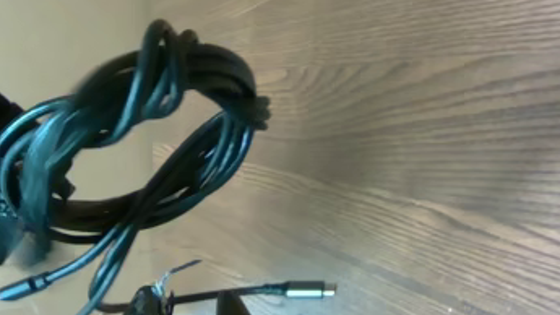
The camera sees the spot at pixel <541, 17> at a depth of 378 mm.
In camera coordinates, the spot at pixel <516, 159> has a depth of 401 mm.
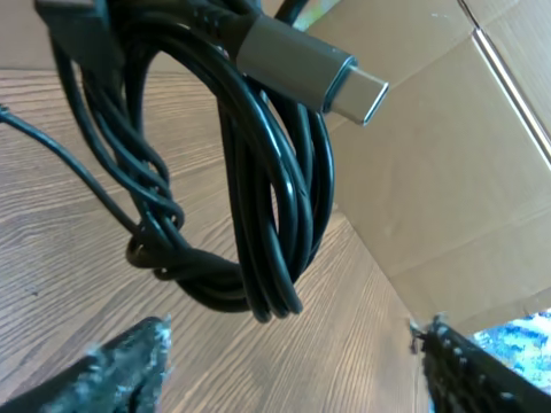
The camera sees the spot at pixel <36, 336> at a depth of 299 mm.
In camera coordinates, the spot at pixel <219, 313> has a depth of 450 mm.
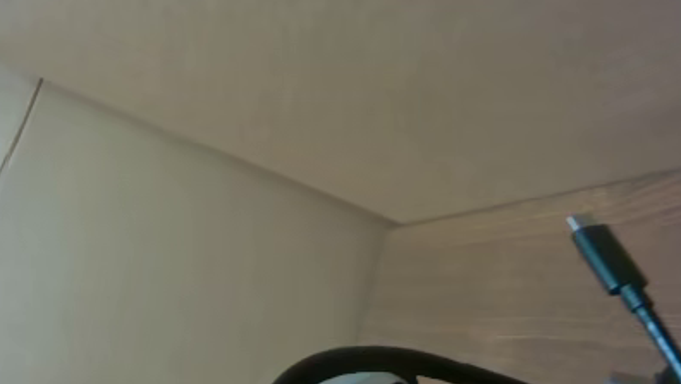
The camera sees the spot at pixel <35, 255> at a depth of 827 mm.
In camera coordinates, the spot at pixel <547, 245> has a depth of 665 mm.
